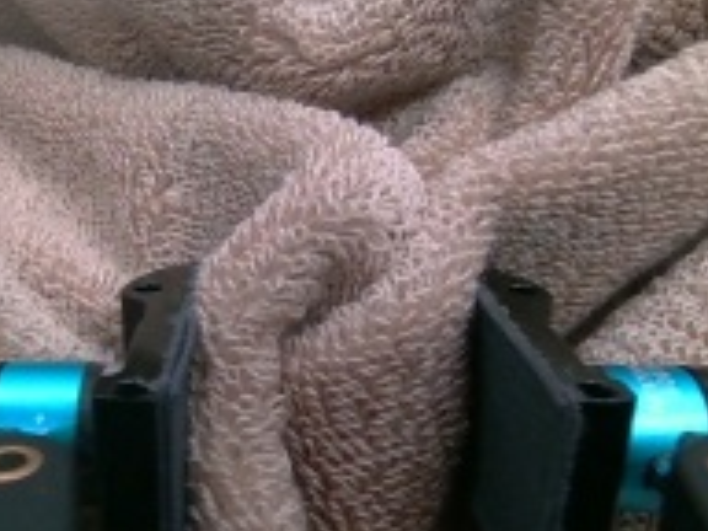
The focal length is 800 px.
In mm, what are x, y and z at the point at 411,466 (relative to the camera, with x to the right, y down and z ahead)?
(6, 23, 93)

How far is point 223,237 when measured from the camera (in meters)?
0.12

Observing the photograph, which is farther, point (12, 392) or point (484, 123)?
point (484, 123)

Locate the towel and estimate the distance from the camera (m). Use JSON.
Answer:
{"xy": [337, 311], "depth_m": 0.096}

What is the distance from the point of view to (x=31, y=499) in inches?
2.34

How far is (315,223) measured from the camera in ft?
0.32

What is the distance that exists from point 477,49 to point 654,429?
0.07 m

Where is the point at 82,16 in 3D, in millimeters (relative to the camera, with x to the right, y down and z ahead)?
(-46, -42, 133)

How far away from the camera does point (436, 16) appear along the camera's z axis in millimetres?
120

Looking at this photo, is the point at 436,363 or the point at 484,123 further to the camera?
the point at 484,123

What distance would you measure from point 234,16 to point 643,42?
60 millimetres

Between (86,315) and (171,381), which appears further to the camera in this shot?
(86,315)

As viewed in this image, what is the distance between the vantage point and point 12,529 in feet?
0.18

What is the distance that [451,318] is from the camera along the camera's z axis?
94 millimetres

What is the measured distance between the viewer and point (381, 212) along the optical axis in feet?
0.32

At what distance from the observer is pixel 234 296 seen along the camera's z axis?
94mm

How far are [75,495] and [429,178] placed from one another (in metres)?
0.07

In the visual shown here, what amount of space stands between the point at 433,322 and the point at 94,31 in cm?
8.2
